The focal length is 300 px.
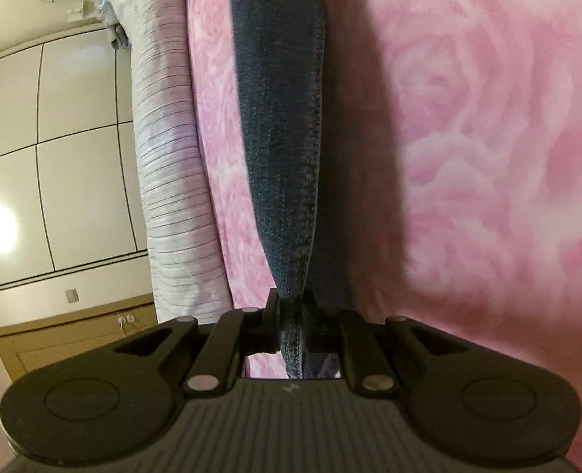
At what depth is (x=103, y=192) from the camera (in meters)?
1.510

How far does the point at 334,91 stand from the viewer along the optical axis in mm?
166

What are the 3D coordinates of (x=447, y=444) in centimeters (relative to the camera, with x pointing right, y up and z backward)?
(2.9, -3.8, -3.9)

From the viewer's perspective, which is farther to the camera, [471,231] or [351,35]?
[351,35]

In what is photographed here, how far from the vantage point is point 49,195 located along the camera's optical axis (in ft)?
4.380

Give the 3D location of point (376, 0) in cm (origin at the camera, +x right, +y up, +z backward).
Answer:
(4.4, 12.2, -11.3)

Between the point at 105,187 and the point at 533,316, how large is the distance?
1895 mm

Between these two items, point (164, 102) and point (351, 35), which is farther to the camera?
point (164, 102)

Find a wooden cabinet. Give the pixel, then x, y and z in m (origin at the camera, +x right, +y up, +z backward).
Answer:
[76, 338], at (-1.337, -0.646, -1.425)

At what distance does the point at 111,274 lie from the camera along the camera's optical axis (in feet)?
5.116

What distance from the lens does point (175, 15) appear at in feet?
1.550

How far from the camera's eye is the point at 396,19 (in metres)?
0.108

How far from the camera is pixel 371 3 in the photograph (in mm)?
117

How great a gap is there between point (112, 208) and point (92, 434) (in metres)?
1.839

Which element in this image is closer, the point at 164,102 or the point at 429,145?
the point at 429,145

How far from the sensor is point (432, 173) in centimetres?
12.0

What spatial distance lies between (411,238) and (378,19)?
0.115 m

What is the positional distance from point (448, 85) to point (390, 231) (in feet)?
0.271
